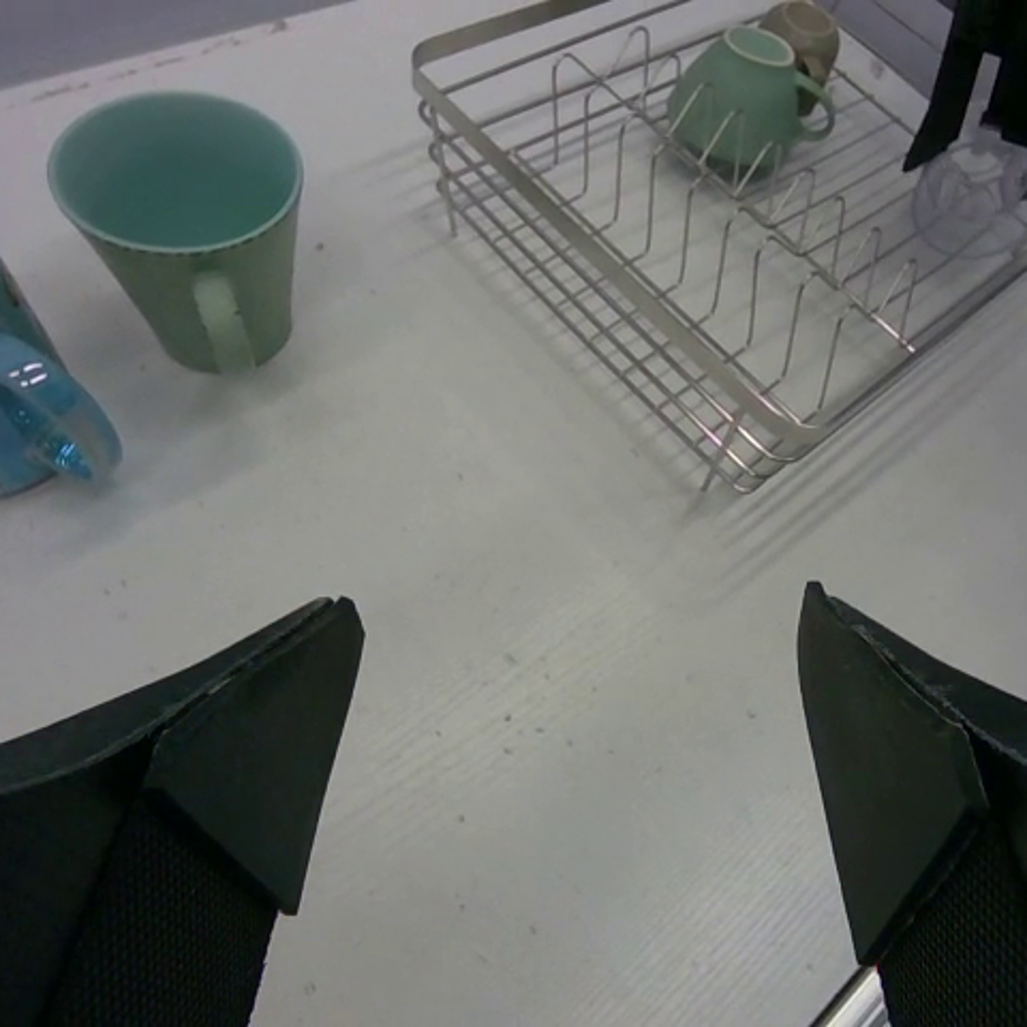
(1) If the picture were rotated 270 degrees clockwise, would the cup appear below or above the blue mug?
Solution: above
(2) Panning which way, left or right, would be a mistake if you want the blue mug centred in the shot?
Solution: right
